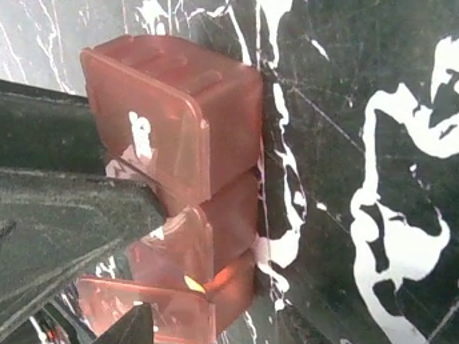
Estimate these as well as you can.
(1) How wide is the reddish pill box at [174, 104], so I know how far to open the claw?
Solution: 4.2 centimetres or so.
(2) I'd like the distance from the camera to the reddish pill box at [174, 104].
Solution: Somewhere near 10.7 centimetres.
